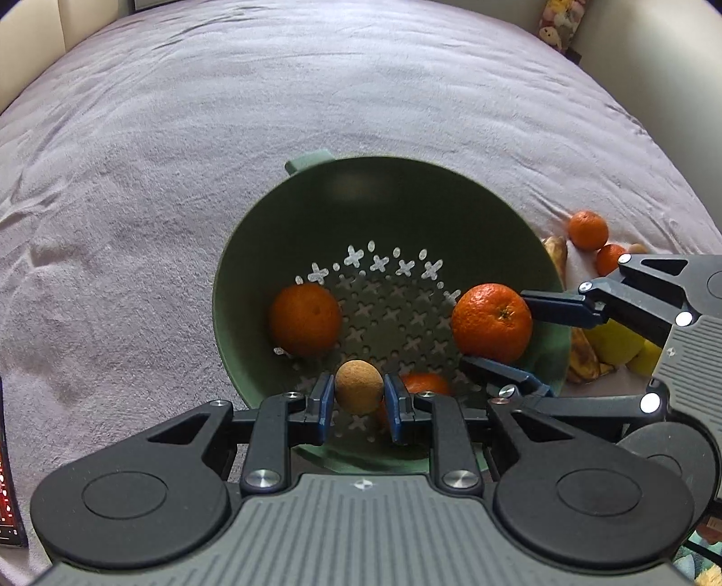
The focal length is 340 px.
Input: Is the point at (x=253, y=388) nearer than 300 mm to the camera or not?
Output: Yes
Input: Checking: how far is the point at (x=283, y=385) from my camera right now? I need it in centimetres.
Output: Approximately 19.5 cm
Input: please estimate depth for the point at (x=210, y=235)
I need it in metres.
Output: Approximately 0.257 m
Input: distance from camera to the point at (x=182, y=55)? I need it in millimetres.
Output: Approximately 464 mm
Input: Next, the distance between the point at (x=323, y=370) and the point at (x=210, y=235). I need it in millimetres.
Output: Approximately 146 mm
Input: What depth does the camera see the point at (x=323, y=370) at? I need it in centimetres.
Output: Approximately 22.1 cm
